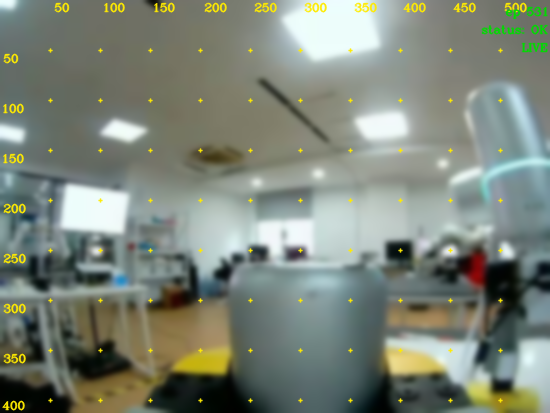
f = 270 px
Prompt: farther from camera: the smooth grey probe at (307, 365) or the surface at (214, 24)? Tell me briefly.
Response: The surface at (214, 24) is further.

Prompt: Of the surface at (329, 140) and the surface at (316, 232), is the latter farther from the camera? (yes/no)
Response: yes

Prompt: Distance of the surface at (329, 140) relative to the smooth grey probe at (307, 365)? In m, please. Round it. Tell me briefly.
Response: Around 3.9 meters, point to point.

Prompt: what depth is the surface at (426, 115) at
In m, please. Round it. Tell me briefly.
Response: Approximately 2.8 meters.

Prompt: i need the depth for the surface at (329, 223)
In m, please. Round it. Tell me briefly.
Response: Maybe 5.2 meters.

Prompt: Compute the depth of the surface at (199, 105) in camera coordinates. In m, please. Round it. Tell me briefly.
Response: 2.9 meters.

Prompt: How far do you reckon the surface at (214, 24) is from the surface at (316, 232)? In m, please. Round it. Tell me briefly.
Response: Best guess: 4.3 meters.

